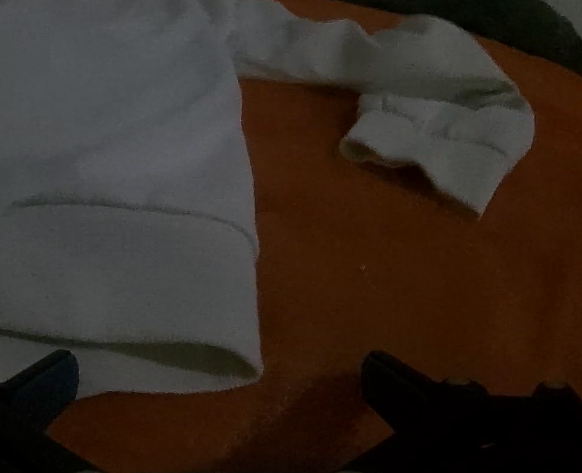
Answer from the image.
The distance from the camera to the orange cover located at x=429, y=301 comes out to 18.0 centimeters.
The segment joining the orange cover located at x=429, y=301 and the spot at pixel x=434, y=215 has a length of 5.7 centimeters.
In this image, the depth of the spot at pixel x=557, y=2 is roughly 86.2 centimeters.
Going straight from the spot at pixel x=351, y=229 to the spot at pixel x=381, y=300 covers 4.1 centimeters.
